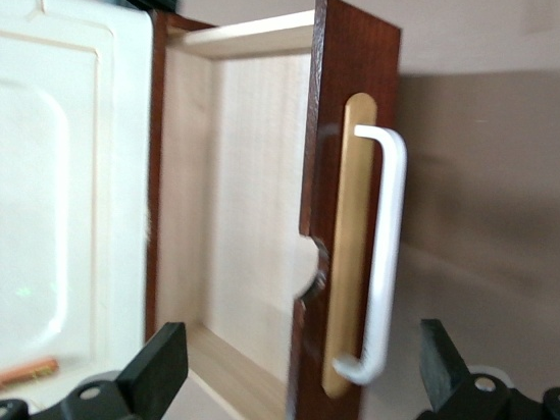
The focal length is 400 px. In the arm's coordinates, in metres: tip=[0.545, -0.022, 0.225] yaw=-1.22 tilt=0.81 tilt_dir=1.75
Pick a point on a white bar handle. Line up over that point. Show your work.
White bar handle: pixel (361, 371)
Going straight down, the gripper lands at: (507, 236)
Offset right in the picture ≈ -0.037 m
Offset up in the picture ≈ -0.073 m
Picture right, in the arm's axes = (cos(yaw), sin(yaw)) = (cos(-1.22), sin(-1.22)) = (0.344, -0.939)
Picture up, in the arm's axes = (-sin(yaw), cos(yaw)) = (0.939, 0.344)
Move = offset right × picture right + offset up × picture up = -0.037 × (0.344, -0.939) + (-0.073) × (0.939, 0.344) = (-0.081, 0.010) m
Target = tip + move = (0.545, -0.022) + (-0.081, 0.010) = (0.464, -0.012) m
Length of the move = √((-0.081)² + 0.010²) = 0.082 m
Already lined up (within 0.02 m)? 0.082 ≥ 0.02, so no
